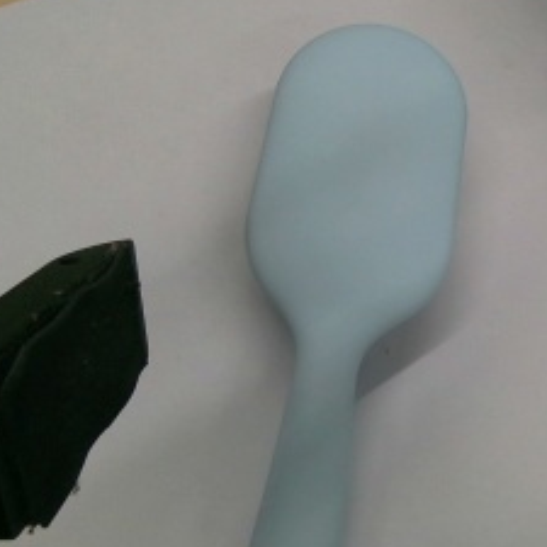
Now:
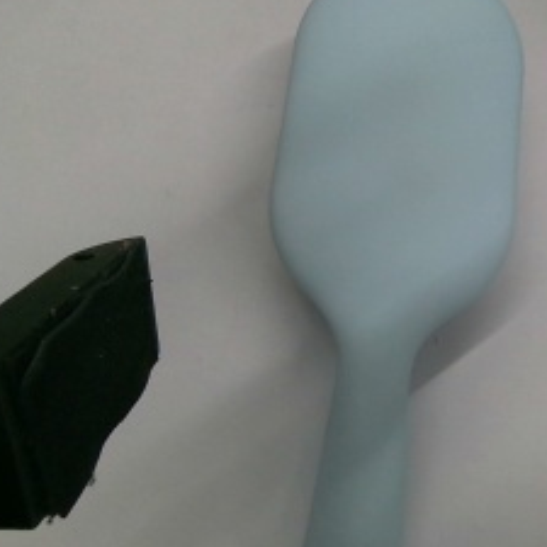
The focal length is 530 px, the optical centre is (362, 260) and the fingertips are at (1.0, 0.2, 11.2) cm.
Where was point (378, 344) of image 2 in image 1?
[330, 345]
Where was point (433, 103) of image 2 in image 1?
[389, 145]
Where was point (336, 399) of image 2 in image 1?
[291, 396]
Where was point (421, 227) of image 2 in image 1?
[372, 246]
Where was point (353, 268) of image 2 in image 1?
[313, 279]
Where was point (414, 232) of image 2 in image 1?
[366, 250]
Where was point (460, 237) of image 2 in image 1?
[405, 256]
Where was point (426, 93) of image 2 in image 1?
[383, 137]
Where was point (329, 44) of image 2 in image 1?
[304, 94]
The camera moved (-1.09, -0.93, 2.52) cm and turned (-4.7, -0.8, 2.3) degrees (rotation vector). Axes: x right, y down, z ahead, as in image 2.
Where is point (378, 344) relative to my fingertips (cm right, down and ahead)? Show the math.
Match in image 1: (330, 345)
Lens distortion: small
Corrected for the turn = (330, 345) rotated by (4.7, 0.8, -2.3) degrees = (340, 302)
Shift in y = 302 - 344 = -42 px
Pixels from centre = 302 - 260 = 42 px
Depth = (focal length * move down - pixels from centre * move ahead) / shift = (530 * (-0.93) - 42 * 2.52) / (-42) = (-492.9 - 105.84) / (-42) = -598.74 / (-42) = 14.3 cm
Right of the camera = (x - centre x) * depth / focal length = (378 - 362) * 14.3 / 530 = 0.4 cm
Down from the camera = (y - centre y) * depth / focal length = (344 - 260) * 14.3 / 530 = 2.3 cm
Offset = (right, down, depth) - fingertips = (0.4, 2.3, 14.3) - (1.0, 0.2, 11.2) = (-0.6, 2.1, 3.1) cm
Is that point where the fingertips would close? no
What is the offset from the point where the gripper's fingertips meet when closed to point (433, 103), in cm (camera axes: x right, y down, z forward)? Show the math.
Match in image 1: (389, 145)
Lens distortion: small
Corrected for the turn = (389, 145) rotated by (4.7, 0.8, -2.3) degrees = (391, 97)
Shift in x = 391 - 433 = -42 px
Pixels from centre = 391 - 362 = 29 px
Depth = (focal length * move right - pixels from centre * move ahead) / shift = (530 * (-1.09) - 29 * 2.52) / (-42) = (-577.7 - 73.08) / (-42) = -650.78 / (-42) = 15.5 cm
Right of the camera = (x - centre x) * depth / focal length = (433 - 362) * 15.5 / 530 = 2.1 cm
Down from the camera = (y - centre y) * depth / focal length = (103 - 260) * 15.5 / 530 = -4.6 cm
Offset = (right, down, depth) - fingertips = (2.1, -4.6, 15.5) - (1.0, 0.2, 11.2) = (1.1, -4.8, 4.3) cm
Is that point where the fingertips would close? no
